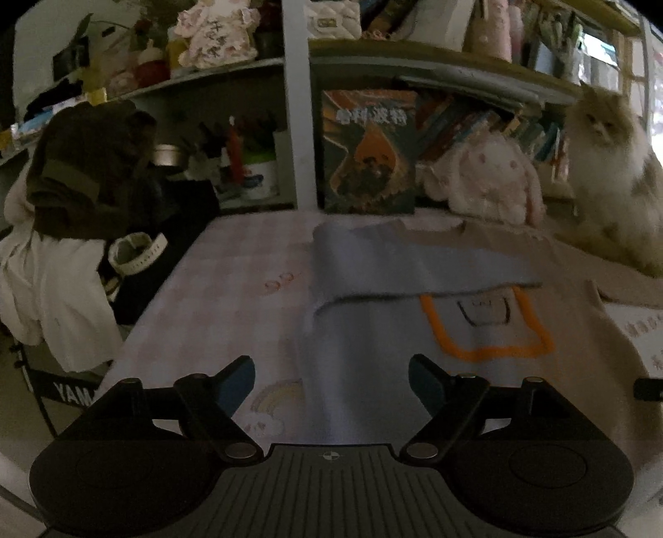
- What distance separates pixel 568,251 from the camera in cm? Answer in JSON.
- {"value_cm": 42.3}
- What's the distance to pixel 168,208 from the camera position in cm? Answer in JSON.
- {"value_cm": 45.3}
- Which is closer: pixel 385,39, pixel 429,391? Answer in JSON.
- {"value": "pixel 429,391"}
- how far is it pixel 168,208 to pixel 545,63
Report lengths in cm. Answer in JSON.
- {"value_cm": 79.5}
- Which one is more in the foreground, pixel 358,207 or pixel 264,382? Answer in JSON.
- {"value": "pixel 264,382"}
- how far away is pixel 545,63 from the camera in this shot
Report lengths in cm. Answer in JSON.
- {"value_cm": 40.3}
